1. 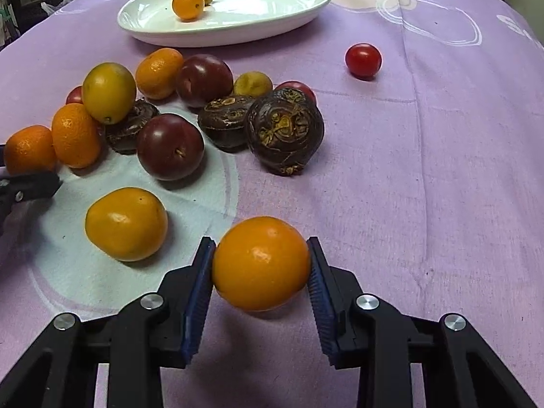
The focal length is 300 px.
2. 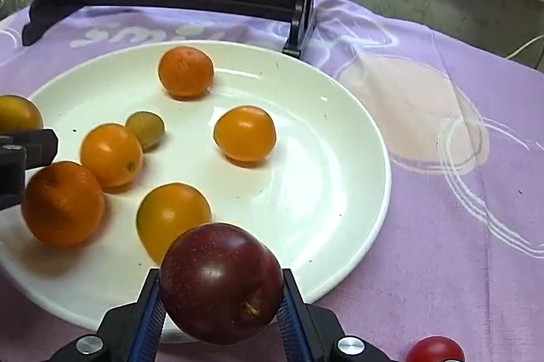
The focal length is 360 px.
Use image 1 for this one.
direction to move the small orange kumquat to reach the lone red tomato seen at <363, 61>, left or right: right
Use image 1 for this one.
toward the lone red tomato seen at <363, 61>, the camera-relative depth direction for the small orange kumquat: farther
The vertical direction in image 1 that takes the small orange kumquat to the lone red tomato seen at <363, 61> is up.
